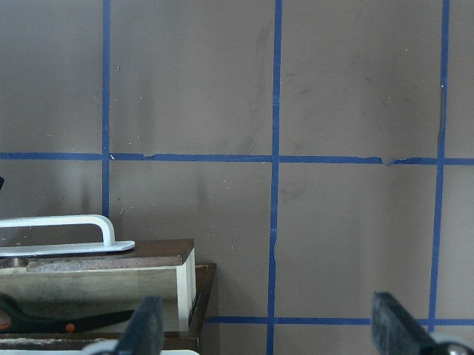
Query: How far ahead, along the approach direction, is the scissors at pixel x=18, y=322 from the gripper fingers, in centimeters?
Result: about 19.8 centimeters
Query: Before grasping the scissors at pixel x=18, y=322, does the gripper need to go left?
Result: yes
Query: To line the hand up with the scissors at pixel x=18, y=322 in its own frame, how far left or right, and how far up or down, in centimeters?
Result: left: 25.3 centimeters, down: 12.1 centimeters
